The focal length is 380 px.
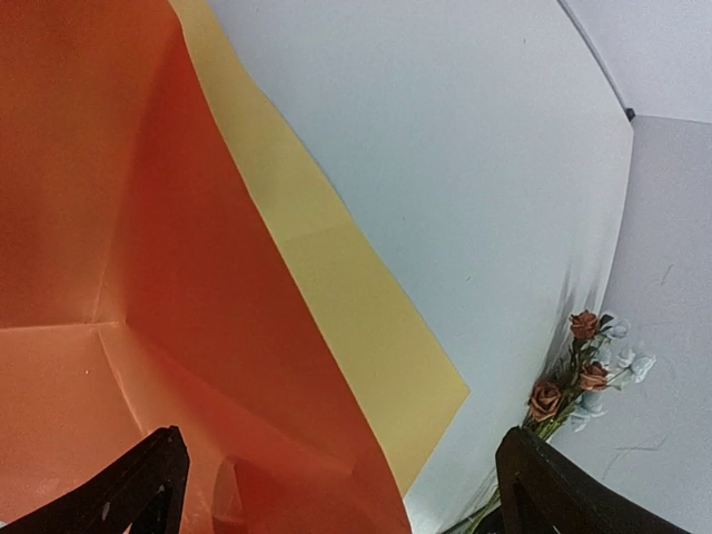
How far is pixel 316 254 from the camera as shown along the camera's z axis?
0.208 meters

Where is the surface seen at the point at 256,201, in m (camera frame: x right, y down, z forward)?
(-0.044, -0.028, 0.180)

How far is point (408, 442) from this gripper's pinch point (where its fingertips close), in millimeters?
249

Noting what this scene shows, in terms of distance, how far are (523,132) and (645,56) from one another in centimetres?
34.7

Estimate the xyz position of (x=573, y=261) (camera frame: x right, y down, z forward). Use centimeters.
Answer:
(30.5, 0.2, 44.8)

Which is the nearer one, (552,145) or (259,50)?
(259,50)

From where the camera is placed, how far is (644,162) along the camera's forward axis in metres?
0.570

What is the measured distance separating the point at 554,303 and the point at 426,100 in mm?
336

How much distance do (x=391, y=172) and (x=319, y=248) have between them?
0.214ft

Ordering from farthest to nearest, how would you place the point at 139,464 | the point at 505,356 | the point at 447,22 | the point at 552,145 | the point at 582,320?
the point at 582,320
the point at 505,356
the point at 552,145
the point at 447,22
the point at 139,464

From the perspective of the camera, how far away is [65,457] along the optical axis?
0.126 m

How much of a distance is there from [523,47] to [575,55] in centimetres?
14.3

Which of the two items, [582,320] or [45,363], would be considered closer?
[45,363]

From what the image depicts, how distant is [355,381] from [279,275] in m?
0.103

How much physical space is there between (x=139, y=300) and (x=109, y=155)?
0.212 ft

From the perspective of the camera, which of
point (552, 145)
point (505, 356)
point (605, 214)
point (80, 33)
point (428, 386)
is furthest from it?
point (605, 214)

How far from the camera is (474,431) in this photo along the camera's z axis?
1.263 feet

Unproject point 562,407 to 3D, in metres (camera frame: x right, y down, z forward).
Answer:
(0.301, 0.206, 0.443)

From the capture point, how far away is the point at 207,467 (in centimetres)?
18.0

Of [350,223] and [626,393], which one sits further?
[626,393]

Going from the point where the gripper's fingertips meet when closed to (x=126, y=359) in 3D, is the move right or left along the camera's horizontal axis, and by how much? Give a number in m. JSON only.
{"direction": "left", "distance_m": 0.100}

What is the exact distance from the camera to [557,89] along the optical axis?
335 mm

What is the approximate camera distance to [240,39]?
0.154m

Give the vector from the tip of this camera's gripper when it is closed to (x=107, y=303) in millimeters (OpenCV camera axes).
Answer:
(-103, -33, 47)

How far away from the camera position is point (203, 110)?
15.2 centimetres

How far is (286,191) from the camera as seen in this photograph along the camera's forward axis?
188mm

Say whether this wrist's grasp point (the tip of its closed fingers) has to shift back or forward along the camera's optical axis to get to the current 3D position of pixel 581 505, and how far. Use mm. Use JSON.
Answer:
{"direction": "back", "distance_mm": 40}
